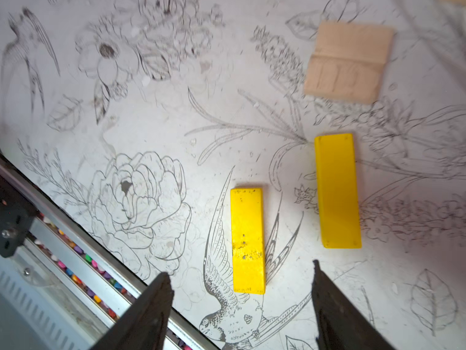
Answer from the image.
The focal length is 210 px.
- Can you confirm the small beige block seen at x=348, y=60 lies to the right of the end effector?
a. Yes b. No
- a
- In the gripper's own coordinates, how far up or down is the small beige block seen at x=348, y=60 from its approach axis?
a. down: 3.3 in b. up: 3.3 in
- b
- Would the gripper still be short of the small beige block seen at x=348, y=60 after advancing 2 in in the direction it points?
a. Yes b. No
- a
